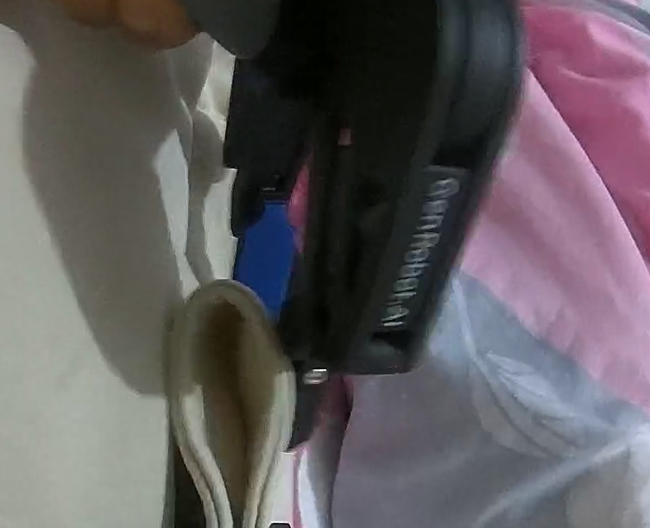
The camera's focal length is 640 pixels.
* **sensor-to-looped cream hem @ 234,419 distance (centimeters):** 14.5
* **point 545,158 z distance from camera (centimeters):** 30.0
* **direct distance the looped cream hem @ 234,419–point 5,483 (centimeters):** 5.8
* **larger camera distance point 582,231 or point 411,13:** point 582,231
